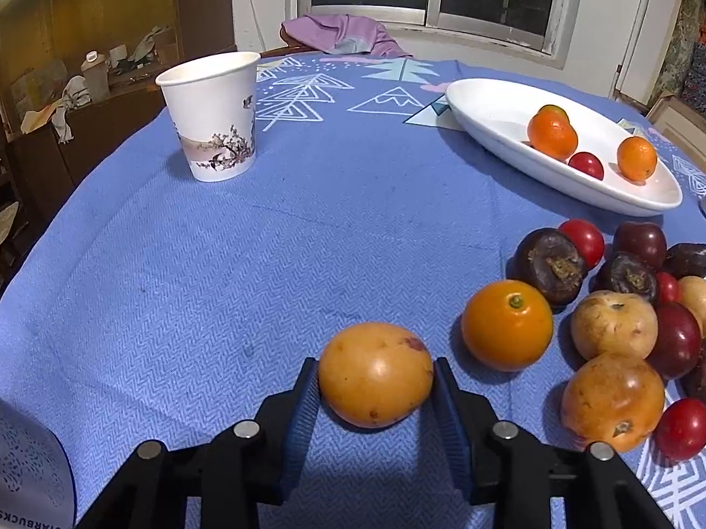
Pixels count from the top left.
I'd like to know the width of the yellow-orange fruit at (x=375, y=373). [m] Around 0.039 m, I'd say.
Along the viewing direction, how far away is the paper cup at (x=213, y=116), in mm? 173 mm from the camera.
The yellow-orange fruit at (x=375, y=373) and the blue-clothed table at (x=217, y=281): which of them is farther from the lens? The blue-clothed table is further away.
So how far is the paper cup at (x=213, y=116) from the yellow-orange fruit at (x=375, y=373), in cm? That's roughly 18.4 cm.
